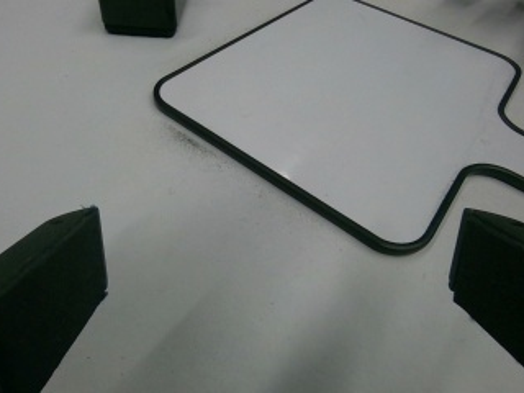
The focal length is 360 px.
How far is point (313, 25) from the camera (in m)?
0.26
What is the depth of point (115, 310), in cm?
12.6
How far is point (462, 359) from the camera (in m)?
0.12
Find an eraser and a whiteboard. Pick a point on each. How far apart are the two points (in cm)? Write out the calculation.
Eraser: at (138, 18), depth ≈ 23.1 cm
Whiteboard: at (357, 107), depth ≈ 20.3 cm
Gap across the image ≈ 14.9 cm
Depth gap = 23.1 − 20.3 = 2.8 cm
Straight-line distance = √(gap across the image² + depth gap²) = √(14.9² + 2.8²) = 15.2 cm
